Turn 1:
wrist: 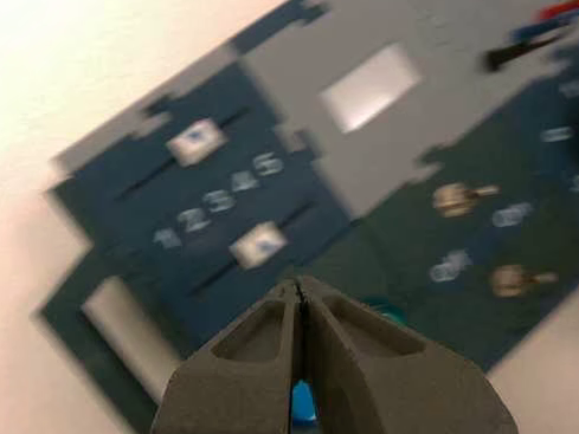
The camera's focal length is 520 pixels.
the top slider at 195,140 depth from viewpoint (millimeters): 239
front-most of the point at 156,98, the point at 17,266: point at 156,98
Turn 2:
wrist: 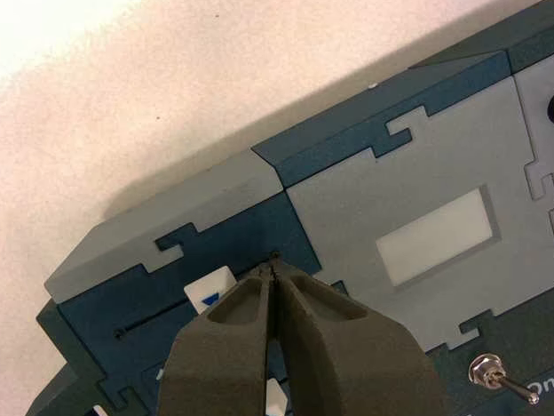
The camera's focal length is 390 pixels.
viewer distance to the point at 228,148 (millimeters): 224
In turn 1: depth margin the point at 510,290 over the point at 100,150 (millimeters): 47
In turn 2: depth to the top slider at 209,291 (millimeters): 144
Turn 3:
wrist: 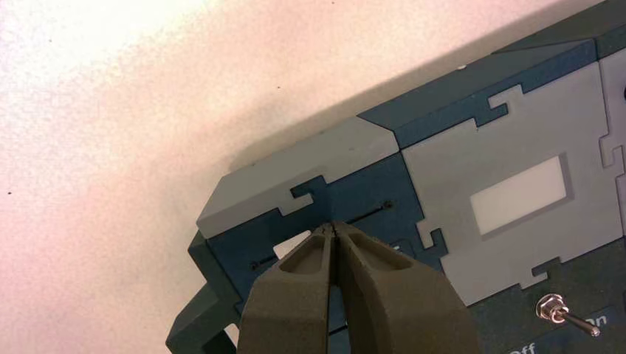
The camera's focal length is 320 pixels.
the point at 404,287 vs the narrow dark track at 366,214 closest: point at 404,287
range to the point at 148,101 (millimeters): 208
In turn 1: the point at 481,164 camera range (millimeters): 275
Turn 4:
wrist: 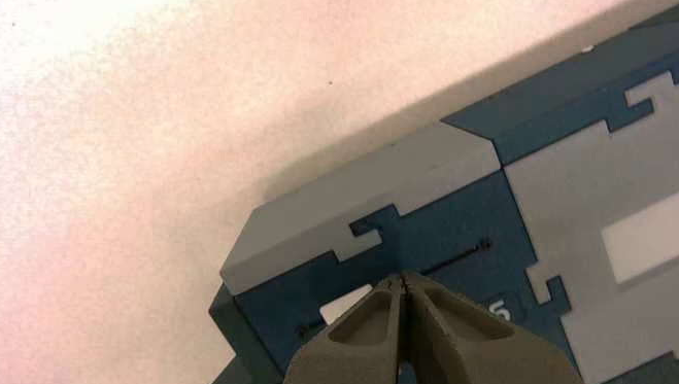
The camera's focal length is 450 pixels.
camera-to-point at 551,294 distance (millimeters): 153
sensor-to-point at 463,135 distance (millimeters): 161
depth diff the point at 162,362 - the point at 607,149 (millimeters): 110
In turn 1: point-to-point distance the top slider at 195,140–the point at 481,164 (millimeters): 149
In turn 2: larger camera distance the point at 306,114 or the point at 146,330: point at 306,114
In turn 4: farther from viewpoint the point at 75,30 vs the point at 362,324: point at 75,30
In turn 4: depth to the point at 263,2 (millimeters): 209
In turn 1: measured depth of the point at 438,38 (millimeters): 271
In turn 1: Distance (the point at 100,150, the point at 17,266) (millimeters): 119
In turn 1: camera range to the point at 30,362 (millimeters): 298
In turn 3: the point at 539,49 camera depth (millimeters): 157
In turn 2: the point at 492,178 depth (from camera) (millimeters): 164
